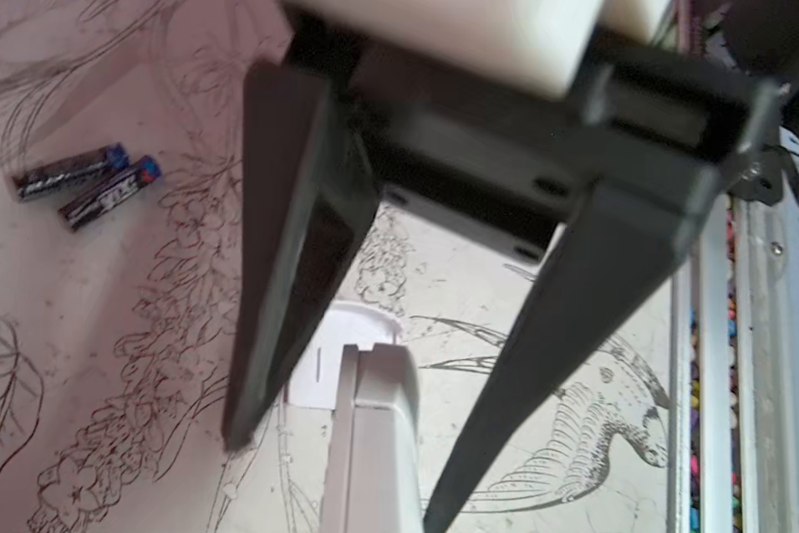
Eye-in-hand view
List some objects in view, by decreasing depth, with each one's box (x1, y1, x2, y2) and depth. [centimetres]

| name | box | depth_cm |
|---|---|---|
| black battery | [60, 156, 161, 231] | 22.4 |
| black battery | [10, 143, 130, 202] | 21.8 |

